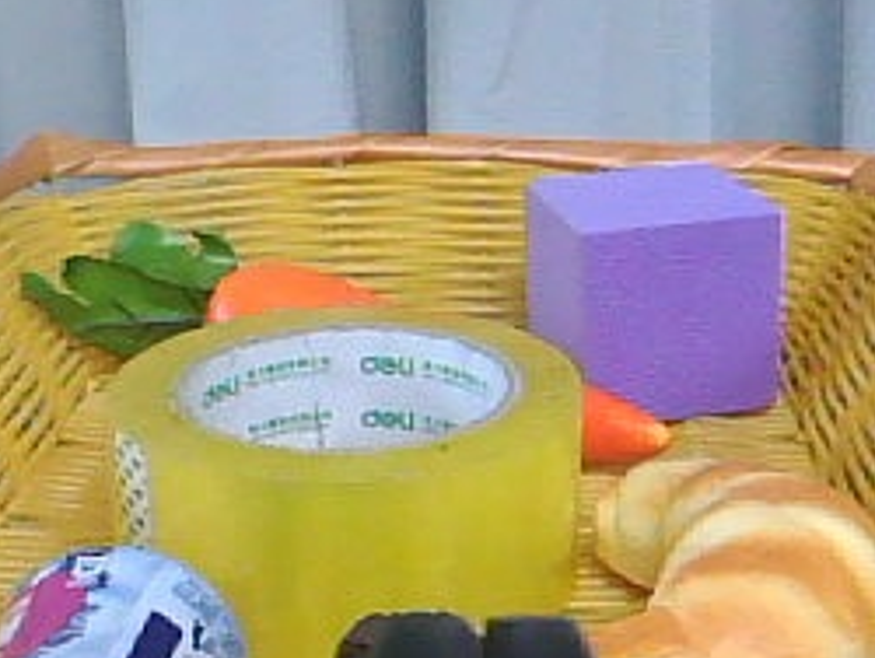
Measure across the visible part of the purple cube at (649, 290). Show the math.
True span ≈ 7.3 cm
Edge pixels: (530, 290), (782, 290)
Span in pixels = 782 - 530 = 252 px
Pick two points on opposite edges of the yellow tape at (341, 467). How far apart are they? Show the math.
True span ≈ 9.7 cm
Edge pixels: (124, 498), (572, 498)
Span in pixels = 572 - 124 = 448 px
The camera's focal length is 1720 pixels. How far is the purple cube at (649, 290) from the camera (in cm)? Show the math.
Depth = focal length · true span / span in pixels = 1720 · 7.3 / 252 = 49.8 cm
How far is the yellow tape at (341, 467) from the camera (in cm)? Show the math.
Depth = focal length · true span / span in pixels = 1720 · 9.7 / 448 = 37.2 cm
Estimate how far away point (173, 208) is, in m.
0.555
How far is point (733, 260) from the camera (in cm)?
48.1
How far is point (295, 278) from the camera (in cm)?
49.7
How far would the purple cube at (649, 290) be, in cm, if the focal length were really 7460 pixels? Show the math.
Depth = focal length · true span / span in pixels = 7460 · 7.3 / 252 = 216.1 cm
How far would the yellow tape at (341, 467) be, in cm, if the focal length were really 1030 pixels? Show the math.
Depth = focal length · true span / span in pixels = 1030 · 9.7 / 448 = 22.3 cm
